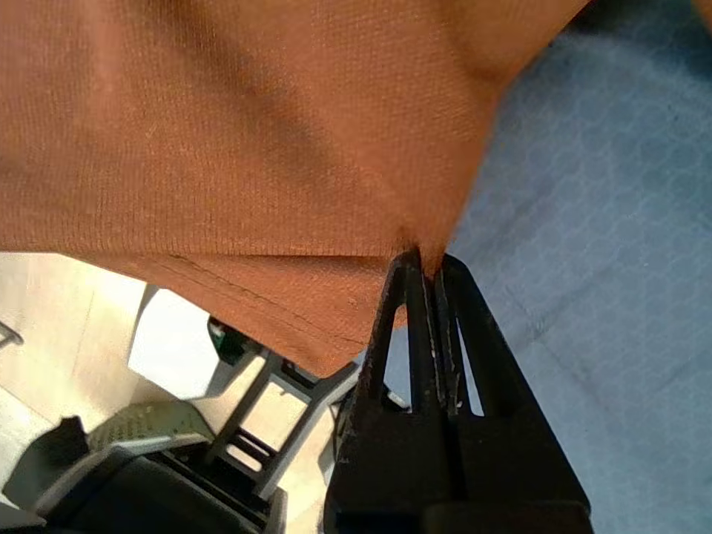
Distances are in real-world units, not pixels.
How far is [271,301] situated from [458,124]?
0.292ft

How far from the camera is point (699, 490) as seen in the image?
0.152m

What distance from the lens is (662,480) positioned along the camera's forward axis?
15.6 cm

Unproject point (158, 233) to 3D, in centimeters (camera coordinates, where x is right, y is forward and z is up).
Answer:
(-6.3, 15.6, 1.1)

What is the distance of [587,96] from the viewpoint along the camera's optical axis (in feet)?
0.383

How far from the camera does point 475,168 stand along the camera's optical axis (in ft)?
0.438

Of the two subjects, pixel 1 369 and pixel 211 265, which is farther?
pixel 1 369

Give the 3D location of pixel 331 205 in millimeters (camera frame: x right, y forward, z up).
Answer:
(-7, 136, 17)

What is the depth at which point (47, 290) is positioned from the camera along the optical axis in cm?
142.3

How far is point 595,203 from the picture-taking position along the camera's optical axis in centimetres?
12.6

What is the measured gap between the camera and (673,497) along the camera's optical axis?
0.157 m

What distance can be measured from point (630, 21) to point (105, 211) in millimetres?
158

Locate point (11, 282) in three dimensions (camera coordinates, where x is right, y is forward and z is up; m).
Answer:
(-1.026, 1.472, -0.045)

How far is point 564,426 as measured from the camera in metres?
0.167

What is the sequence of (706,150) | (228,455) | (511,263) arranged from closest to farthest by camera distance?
(706,150) → (511,263) → (228,455)

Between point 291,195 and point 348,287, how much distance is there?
0.113 ft

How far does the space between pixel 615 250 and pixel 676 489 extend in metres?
0.093

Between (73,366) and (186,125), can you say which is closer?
(186,125)

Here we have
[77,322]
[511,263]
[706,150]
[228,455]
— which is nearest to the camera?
[706,150]

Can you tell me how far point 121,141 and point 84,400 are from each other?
175.5 centimetres

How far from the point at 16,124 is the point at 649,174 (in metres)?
0.187

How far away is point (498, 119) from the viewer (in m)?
0.129

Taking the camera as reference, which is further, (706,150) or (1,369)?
(1,369)
